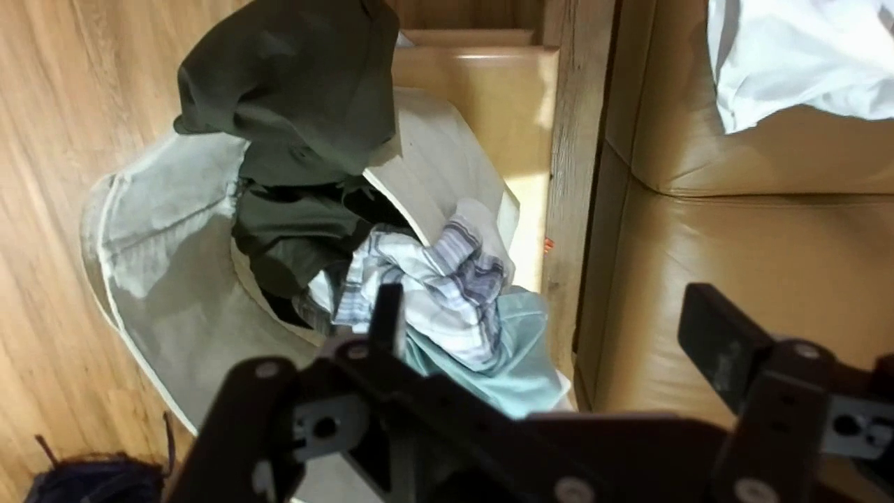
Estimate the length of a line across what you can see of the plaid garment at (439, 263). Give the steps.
Actual span ≈ 12.9 cm
Edge pixels: (417, 331), (460, 201)
Apparent span = √((460 − 417)² + (331 − 201)²) = 137 px
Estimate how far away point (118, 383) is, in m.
1.614
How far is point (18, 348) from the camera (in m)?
1.547
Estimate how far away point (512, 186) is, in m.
0.782
